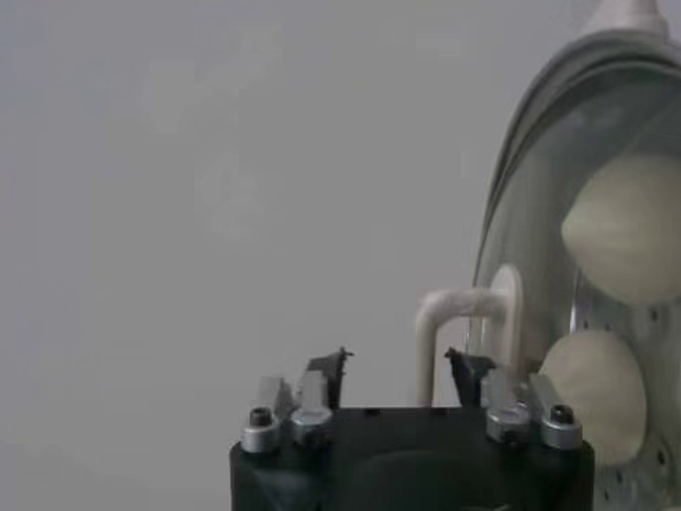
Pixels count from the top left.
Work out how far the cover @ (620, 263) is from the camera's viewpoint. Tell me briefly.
Approximately 22.2 cm.
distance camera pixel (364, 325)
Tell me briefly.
Maybe 48.2 cm.
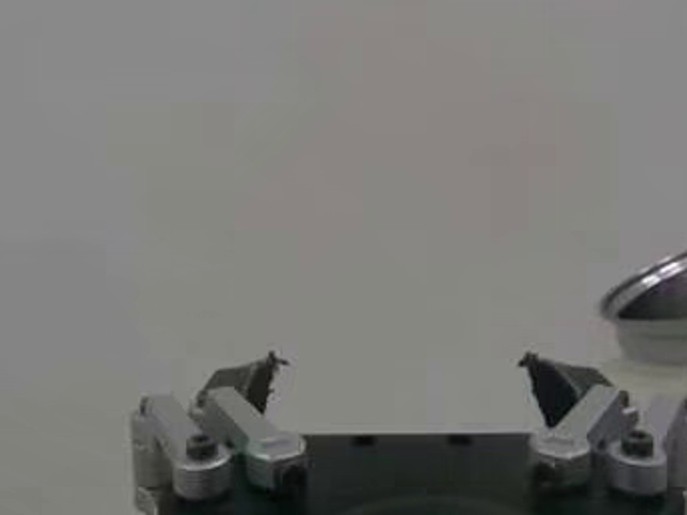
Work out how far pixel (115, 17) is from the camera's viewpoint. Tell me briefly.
Approximately 58.9 cm.
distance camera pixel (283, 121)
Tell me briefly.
Maybe 58.9 cm.
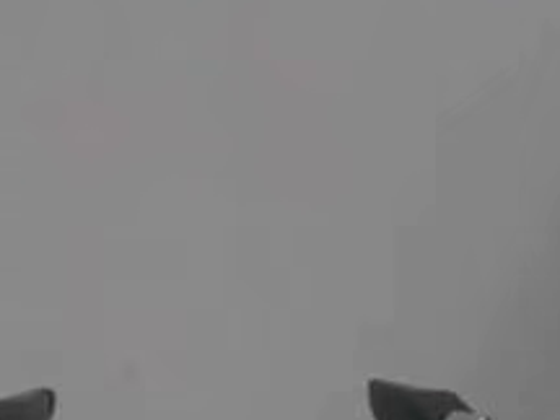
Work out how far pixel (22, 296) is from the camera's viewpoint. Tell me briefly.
Approximately 49.2 cm.
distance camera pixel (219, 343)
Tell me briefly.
Maybe 51.2 cm.
